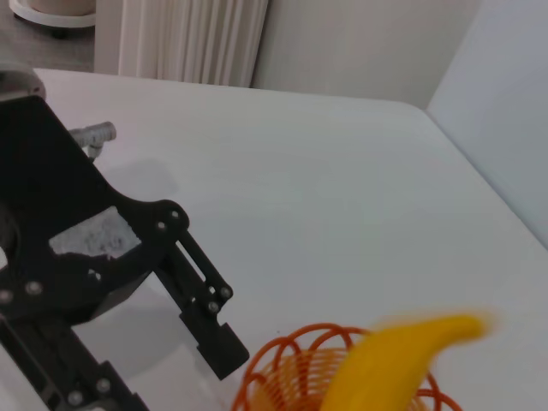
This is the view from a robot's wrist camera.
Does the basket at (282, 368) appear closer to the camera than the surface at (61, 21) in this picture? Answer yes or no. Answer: yes
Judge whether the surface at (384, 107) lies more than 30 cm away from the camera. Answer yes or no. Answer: yes
